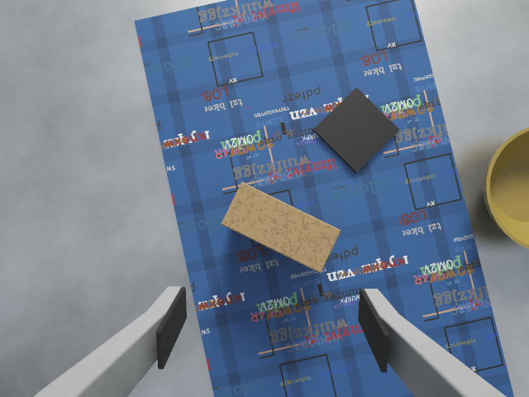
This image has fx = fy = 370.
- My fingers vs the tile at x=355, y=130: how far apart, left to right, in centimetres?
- right 7.6 centimetres
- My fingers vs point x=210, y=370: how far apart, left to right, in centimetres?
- left 5.6 centimetres
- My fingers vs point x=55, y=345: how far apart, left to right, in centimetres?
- left 19.7 centimetres
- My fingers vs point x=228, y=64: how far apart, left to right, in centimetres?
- left 4.2 centimetres
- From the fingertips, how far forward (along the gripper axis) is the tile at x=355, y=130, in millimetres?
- 195 millimetres
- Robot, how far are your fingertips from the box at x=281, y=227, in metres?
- 0.111 metres
